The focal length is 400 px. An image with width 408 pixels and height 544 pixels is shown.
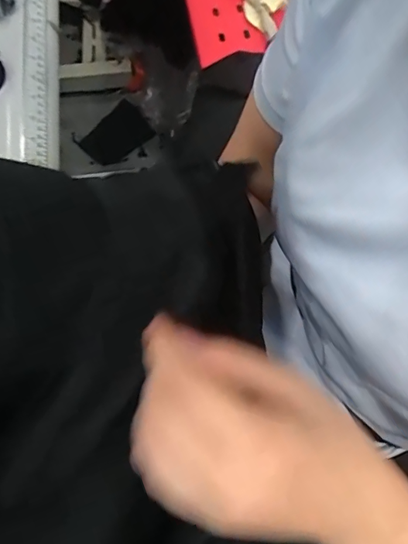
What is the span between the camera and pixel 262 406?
0.163 meters

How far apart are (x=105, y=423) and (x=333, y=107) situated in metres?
0.206

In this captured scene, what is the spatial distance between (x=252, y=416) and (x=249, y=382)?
0.075 feet

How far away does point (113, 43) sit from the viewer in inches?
54.52

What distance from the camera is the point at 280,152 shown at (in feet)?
0.904

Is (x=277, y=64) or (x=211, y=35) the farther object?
(x=211, y=35)

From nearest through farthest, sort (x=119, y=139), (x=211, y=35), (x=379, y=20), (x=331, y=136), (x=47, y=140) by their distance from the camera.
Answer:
(x=379, y=20), (x=331, y=136), (x=47, y=140), (x=211, y=35), (x=119, y=139)

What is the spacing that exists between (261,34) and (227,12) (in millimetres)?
90

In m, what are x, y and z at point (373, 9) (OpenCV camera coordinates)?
(0.081, -0.124, 0.211)

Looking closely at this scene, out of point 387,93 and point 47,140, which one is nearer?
point 387,93

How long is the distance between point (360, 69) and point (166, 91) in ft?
3.847

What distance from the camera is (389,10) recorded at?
0.673 ft

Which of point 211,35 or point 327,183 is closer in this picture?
point 327,183

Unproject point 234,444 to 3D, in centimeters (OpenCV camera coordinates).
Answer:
(1.2, 6.8, 15.1)

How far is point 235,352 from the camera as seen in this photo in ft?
0.620

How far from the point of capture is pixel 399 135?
20.8 cm

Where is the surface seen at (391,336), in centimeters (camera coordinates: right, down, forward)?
(10.1, 3.7, 21.7)

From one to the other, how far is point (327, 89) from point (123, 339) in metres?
0.177

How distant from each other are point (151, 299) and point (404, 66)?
166 millimetres

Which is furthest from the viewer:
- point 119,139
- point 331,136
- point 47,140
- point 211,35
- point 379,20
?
point 119,139

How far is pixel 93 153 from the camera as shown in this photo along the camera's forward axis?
1313 millimetres

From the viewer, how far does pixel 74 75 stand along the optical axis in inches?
50.31

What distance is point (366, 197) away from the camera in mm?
220
